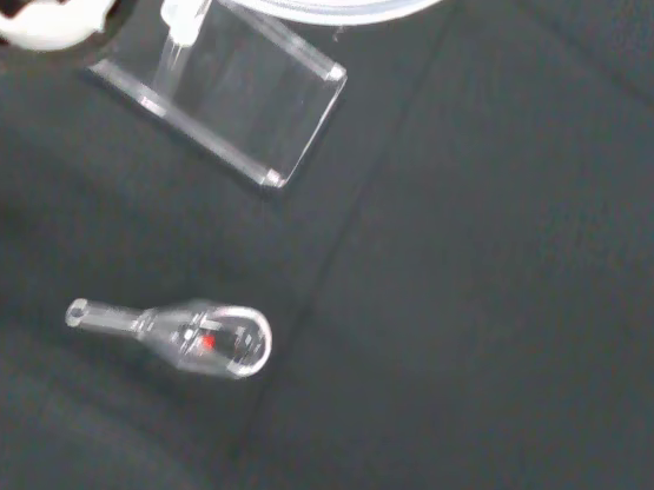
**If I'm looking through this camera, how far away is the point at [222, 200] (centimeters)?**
It's 42.6 centimeters away.

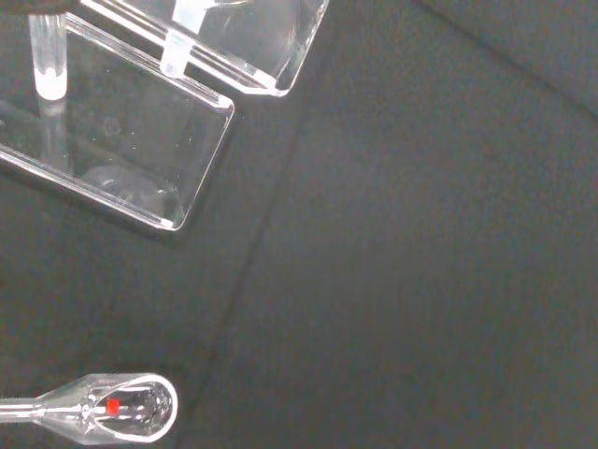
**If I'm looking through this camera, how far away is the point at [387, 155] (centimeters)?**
It's 41.9 centimeters away.

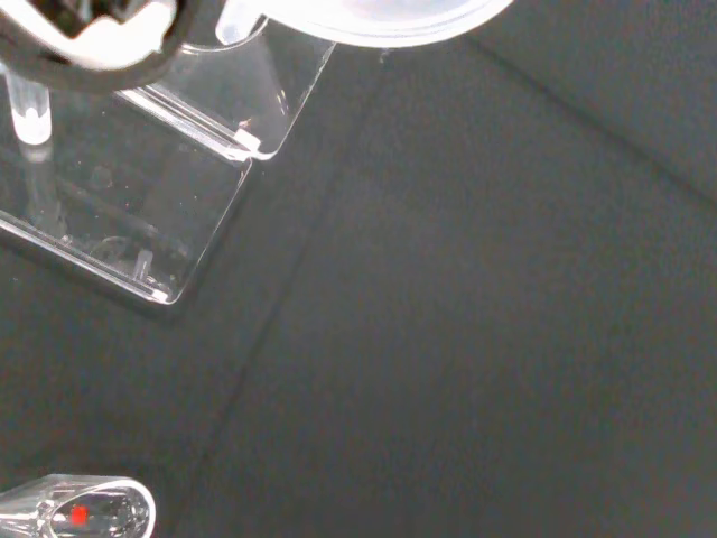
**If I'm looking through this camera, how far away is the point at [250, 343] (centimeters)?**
It's 36.3 centimeters away.

